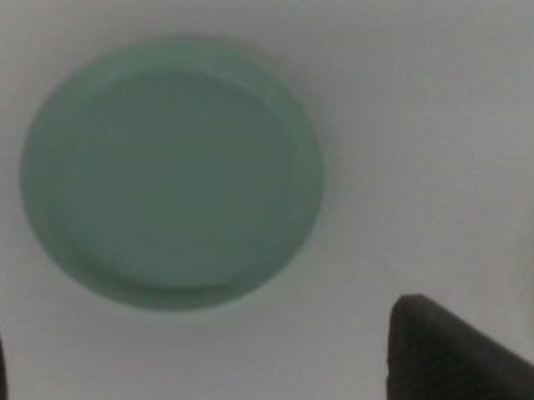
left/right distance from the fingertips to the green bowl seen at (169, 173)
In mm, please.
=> left 10
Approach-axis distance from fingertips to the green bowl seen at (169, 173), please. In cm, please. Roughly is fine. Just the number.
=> 29
